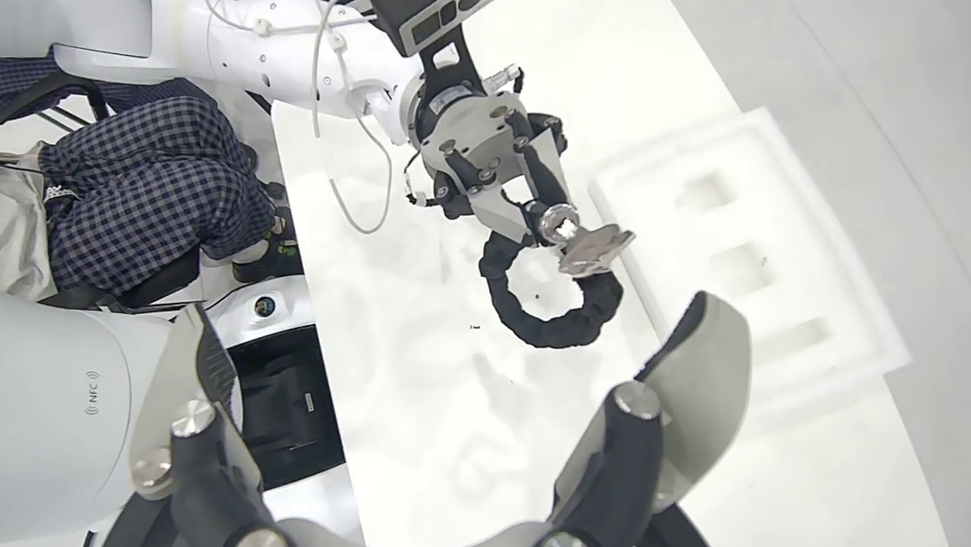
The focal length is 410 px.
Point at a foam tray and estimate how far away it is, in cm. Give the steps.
Pixel: (804, 247)
Edges: (673, 131), (818, 410)
Apparent size = √((818 - 673)² + (410 - 131)²) = 314 px
True size ≈ 34.2 cm
Distance from the camera = focal length · true size / apparent size = 410 · 34.2 / 314 = 44.7 cm
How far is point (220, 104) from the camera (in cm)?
158.9
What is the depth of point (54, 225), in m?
0.764
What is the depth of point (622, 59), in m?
0.533
